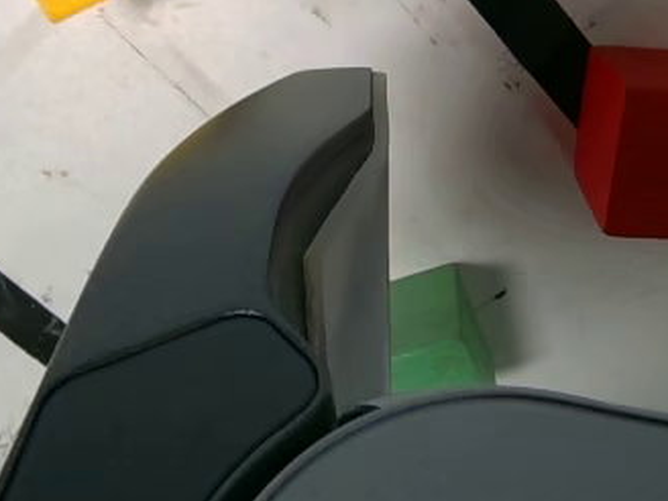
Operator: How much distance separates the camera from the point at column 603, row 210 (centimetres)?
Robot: The depth is 20.5 centimeters.
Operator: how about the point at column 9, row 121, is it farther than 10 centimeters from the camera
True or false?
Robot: true
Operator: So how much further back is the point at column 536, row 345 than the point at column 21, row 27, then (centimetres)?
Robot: I'd say 4.2 centimeters.
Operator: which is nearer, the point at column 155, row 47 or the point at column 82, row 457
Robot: The point at column 82, row 457, by the look of it.
